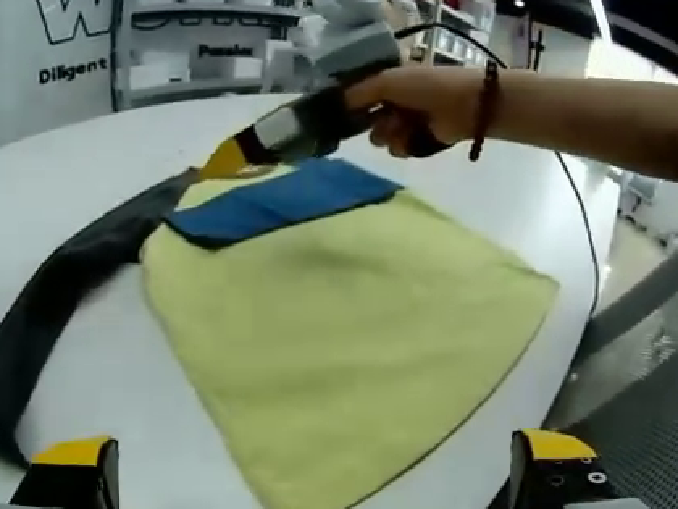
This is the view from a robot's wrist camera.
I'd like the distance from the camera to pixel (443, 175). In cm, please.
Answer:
59.1
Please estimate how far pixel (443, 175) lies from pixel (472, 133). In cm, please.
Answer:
40.0
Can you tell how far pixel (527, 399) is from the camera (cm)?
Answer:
20.5
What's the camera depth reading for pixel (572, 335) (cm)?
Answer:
27.3
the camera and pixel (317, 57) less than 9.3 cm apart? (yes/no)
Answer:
no
